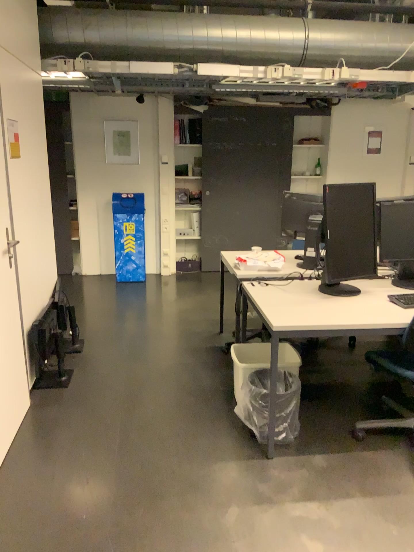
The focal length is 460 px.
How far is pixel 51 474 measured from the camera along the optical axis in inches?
88.0

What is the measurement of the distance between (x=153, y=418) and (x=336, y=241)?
149 cm

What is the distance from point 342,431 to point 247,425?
56cm

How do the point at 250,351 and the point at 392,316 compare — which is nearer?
the point at 392,316

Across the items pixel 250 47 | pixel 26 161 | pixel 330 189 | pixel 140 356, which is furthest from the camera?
pixel 250 47

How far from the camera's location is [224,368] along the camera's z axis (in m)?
3.41

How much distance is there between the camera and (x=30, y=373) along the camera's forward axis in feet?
9.27

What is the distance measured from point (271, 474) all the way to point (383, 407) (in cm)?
89

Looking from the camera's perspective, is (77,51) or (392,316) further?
(77,51)

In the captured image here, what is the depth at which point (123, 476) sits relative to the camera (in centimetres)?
223

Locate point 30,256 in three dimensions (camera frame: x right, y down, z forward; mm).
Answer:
(-1090, -83, 2842)

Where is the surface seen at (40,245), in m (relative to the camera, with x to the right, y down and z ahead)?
(-1.13, -0.16, 3.13)

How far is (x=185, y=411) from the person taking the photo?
110 inches

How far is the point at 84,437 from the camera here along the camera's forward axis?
2.53 meters

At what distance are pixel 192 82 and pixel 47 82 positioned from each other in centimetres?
127

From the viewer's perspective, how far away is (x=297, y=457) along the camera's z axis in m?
2.38

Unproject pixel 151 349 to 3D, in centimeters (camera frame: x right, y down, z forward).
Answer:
(-45, 65, 373)

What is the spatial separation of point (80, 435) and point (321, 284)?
1.65 meters

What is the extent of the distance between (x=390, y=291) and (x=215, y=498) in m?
1.54

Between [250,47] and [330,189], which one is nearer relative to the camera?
[330,189]

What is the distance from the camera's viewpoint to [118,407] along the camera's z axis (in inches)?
112

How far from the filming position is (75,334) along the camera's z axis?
3510mm

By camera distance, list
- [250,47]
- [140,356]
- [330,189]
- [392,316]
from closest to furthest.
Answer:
[392,316] < [330,189] < [140,356] < [250,47]
